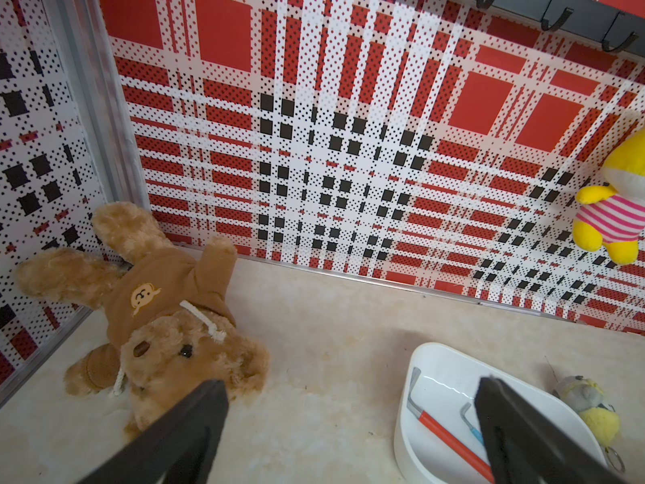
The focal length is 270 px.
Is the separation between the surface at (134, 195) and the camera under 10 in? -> no
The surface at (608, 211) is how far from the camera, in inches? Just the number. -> 14.6
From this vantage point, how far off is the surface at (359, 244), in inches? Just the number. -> 22.1
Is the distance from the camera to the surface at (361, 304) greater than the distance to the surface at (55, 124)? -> yes
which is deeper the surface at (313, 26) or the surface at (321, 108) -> surface at (321, 108)
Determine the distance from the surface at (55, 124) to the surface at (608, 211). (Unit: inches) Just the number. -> 30.7
